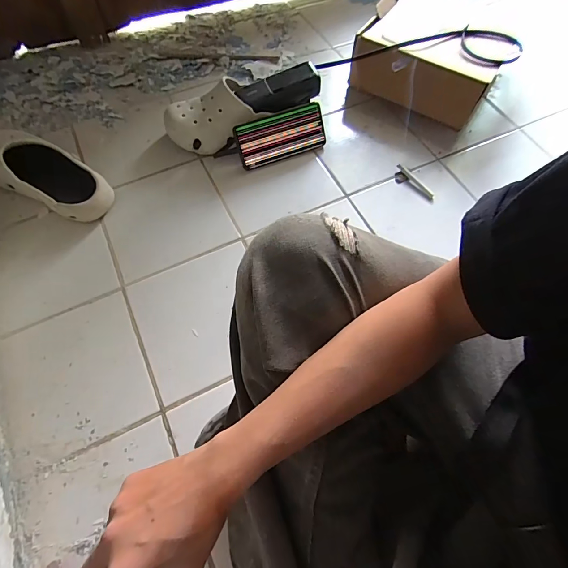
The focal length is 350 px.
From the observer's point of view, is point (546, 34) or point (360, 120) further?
point (546, 34)

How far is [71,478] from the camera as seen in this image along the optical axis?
43.9cm

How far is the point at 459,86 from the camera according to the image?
64.7cm

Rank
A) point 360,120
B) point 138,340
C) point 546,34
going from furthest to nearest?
1. point 546,34
2. point 360,120
3. point 138,340

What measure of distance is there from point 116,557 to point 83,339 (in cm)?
35.2

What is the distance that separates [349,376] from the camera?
0.268 metres

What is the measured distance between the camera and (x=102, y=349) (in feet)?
1.664

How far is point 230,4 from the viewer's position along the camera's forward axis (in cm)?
90.5

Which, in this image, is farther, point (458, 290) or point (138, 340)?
point (138, 340)

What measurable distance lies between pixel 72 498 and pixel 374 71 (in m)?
0.829

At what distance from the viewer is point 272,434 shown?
10.10 inches

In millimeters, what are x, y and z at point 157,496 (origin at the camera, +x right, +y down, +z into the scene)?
(-88, 148, 249)

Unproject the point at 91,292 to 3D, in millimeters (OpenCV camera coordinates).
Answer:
(-296, 13, 545)

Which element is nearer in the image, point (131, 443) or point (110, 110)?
point (131, 443)

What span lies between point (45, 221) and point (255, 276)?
49.1cm

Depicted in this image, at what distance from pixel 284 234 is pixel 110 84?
2.282ft

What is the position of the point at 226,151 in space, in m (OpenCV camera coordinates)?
(-0.104, -0.240, 0.640)

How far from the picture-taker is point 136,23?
850mm

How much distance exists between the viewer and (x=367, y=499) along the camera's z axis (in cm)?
30.4

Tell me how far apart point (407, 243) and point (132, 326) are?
445 millimetres

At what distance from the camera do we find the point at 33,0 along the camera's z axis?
82.6 cm

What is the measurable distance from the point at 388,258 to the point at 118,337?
0.398 m

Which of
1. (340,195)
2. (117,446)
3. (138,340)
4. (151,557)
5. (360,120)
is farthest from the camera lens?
(360,120)
